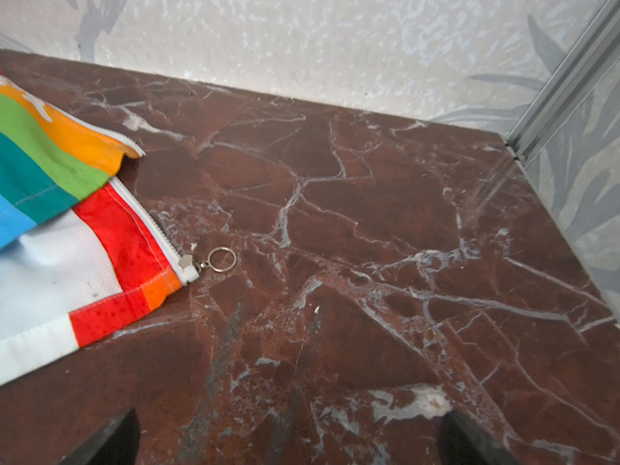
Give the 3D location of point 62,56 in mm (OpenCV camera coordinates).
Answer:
(-329, -217, 389)

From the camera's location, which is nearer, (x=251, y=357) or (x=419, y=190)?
(x=251, y=357)

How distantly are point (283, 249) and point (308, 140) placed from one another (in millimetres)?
148

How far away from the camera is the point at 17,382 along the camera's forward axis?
5.79 inches

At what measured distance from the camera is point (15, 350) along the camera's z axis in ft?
0.51

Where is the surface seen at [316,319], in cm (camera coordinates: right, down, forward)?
(0.4, 5.6, 20.7)

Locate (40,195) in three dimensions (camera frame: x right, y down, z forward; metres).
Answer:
(-0.198, -0.026, 0.209)

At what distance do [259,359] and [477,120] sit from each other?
0.44 metres

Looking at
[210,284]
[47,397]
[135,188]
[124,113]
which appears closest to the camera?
[47,397]

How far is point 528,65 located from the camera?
0.41 meters

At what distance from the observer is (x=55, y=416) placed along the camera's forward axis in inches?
5.57

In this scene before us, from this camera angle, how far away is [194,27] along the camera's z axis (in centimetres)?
37.5

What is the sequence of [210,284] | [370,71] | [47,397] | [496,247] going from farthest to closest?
[370,71] → [496,247] → [210,284] → [47,397]

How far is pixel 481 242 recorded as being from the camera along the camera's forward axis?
289mm

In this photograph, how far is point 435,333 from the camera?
219 mm

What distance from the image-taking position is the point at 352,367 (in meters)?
0.19

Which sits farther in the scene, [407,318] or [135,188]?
[135,188]

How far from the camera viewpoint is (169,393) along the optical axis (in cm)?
15.9

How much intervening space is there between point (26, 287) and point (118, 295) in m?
0.06

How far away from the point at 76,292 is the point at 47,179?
0.328 feet

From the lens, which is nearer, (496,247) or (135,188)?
(135,188)

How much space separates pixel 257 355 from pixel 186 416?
49 mm
